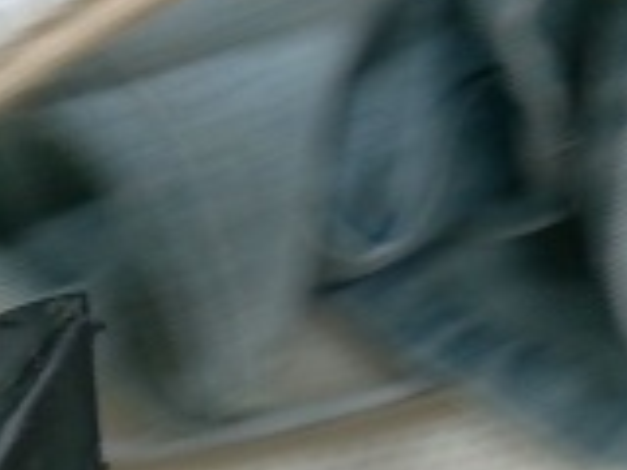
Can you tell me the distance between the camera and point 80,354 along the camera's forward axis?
0.289 ft

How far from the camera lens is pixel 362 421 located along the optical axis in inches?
5.51

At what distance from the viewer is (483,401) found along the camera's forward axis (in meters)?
0.141

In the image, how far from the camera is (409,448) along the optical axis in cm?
13.7

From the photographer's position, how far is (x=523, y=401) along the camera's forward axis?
139 mm

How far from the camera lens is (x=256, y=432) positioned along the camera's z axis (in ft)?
0.456

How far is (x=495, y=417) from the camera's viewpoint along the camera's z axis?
0.458ft
